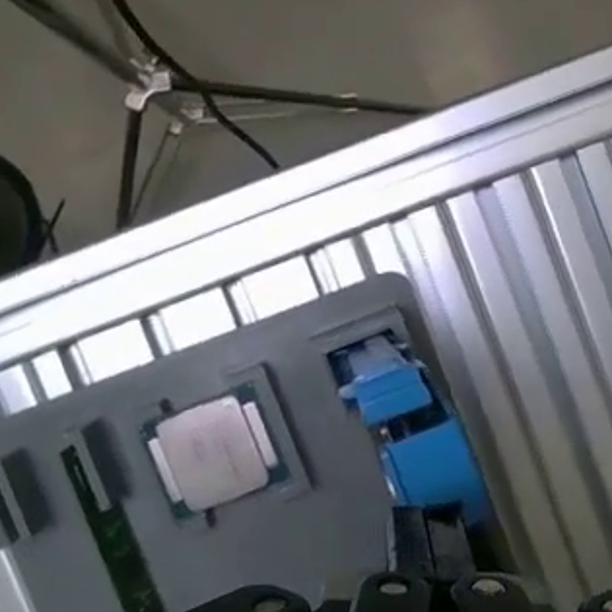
1. If a ripple spread out evenly in all directions from the camera, which object would it pass second, the square processor chip at (206, 449) or the disk?
The square processor chip.
2. From the camera's view, which side of the square processor chip at (206, 449) should you push, left or right, to slide it away from the disk?
Right.
3. Which half of the frame is the better place to drop a tool that must not touch the square processor chip at (206, 449), right or left?
Right.
4. Which way, right or left, should you tell someone standing in front of the camera and facing it to turn so the disk is straight ahead?
Left.
5. In a depth image where larger numbers mean farther from the camera, which would have the smaller value, the square processor chip at (206, 449) or the disk?
The disk.
